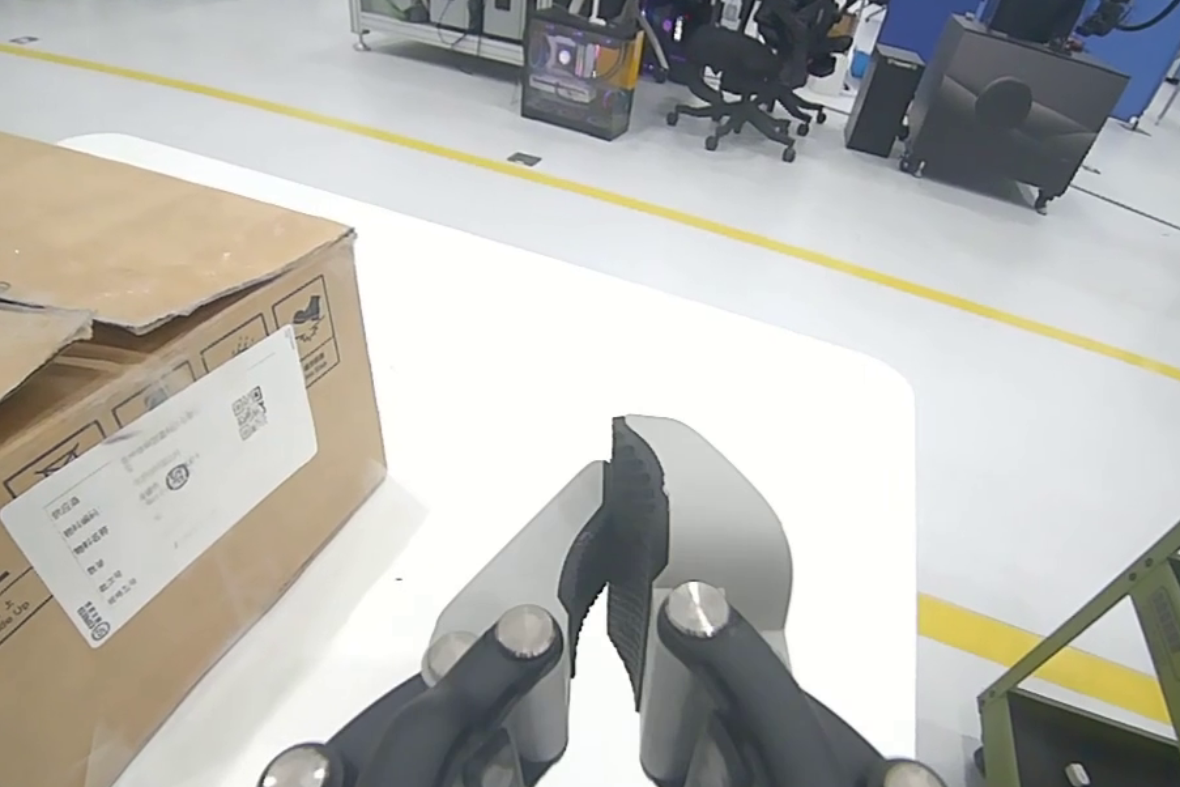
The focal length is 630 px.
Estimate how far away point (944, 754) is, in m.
1.094
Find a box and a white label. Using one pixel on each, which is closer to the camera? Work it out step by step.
Box: pixel (94, 416), depth ≈ 20.3 cm
White label: pixel (123, 517), depth ≈ 22.5 cm
Depths: 20.3 < 22.5
Closer: box
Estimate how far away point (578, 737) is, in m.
0.308
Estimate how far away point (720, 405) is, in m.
0.511
